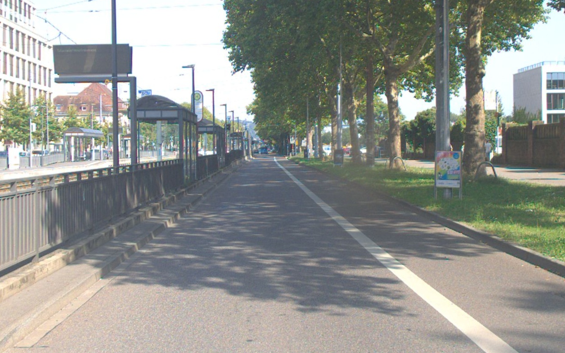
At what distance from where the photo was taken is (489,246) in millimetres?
11263

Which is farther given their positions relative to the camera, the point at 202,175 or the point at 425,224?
the point at 202,175

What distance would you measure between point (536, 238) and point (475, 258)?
1304mm

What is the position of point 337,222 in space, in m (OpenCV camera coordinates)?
(1.10, 0.88, 15.06)

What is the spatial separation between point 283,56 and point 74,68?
130 ft

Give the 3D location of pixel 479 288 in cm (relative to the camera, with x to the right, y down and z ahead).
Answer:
(212, 115, 807)

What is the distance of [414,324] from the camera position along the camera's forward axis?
6.40 metres

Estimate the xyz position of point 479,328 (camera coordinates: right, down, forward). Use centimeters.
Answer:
(165, 121, 629)

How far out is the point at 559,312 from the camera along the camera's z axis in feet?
22.5

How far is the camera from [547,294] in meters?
7.68

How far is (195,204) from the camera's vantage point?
21.5 meters

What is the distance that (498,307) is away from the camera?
706 cm

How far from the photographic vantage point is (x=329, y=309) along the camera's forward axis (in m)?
7.01

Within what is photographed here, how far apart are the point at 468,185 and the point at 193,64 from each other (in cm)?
1361

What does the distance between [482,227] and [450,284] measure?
15.7ft

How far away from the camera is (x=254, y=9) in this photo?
122 feet

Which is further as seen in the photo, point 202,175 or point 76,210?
point 202,175

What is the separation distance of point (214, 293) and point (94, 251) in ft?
10.6

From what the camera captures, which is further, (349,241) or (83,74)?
(83,74)

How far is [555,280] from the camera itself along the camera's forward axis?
846 cm

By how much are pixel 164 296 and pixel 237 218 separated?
28.6ft

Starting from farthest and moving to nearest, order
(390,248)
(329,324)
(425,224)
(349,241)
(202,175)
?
(202,175) → (425,224) → (349,241) → (390,248) → (329,324)

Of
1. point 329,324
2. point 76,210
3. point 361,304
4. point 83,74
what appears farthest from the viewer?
point 83,74
